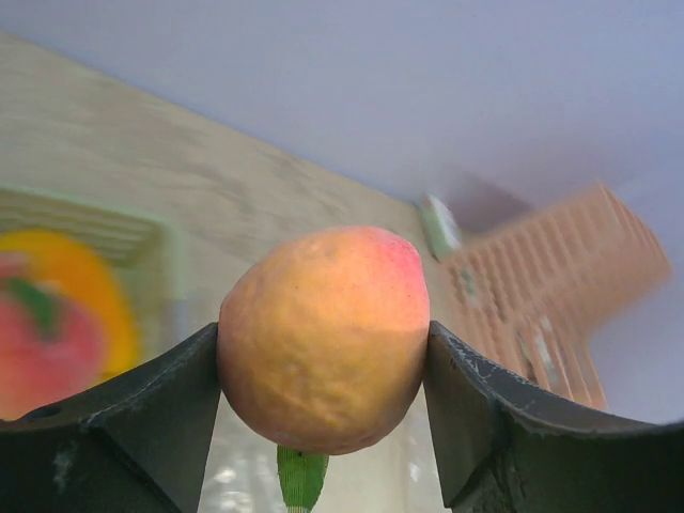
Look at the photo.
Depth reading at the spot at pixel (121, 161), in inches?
15.4 in
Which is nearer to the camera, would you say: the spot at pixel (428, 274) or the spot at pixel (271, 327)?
the spot at pixel (271, 327)
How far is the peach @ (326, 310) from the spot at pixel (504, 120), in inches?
22.9 in
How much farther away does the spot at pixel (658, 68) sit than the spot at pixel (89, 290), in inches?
11.2 in
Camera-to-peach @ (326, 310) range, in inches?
4.3 in
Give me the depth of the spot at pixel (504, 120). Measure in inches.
23.4 in
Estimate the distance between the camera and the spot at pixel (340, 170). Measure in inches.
24.8 in
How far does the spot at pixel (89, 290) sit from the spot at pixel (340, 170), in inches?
16.7 in
